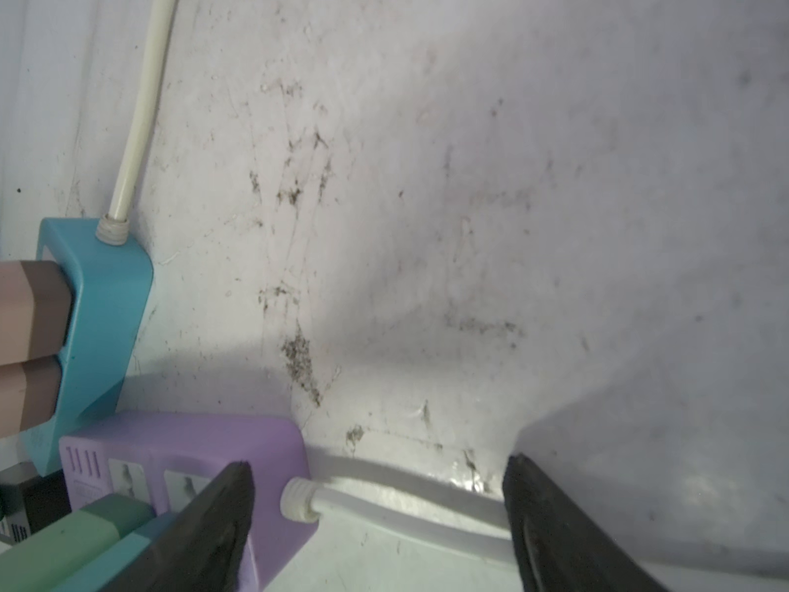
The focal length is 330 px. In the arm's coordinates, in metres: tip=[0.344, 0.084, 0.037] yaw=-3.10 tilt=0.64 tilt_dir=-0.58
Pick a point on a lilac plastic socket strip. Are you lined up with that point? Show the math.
Lilac plastic socket strip: pixel (192, 445)
Going straight down, the gripper lands at: (406, 436)
Error right in the image ≈ -0.085 m
Error up in the image ≈ -0.015 m
Image right, in the arm's axes = (cos(yaw), sin(yaw)) = (cos(-3.10), sin(-3.10)) = (-0.999, -0.042)
Image up, in the arm's axes = (-sin(yaw), cos(yaw)) = (0.042, -0.999)
Move = error right × image right + error up × image up = -0.085 × (-0.999, -0.042) + (-0.015) × (0.042, -0.999) = (0.084, 0.019) m
Goal = tip + move = (0.344, 0.084) + (0.084, 0.019) = (0.428, 0.103) m
Length of the move = √(0.084² + 0.019²) = 0.086 m
Lined up (within 0.02 m)? 0.086 ≥ 0.02, so no
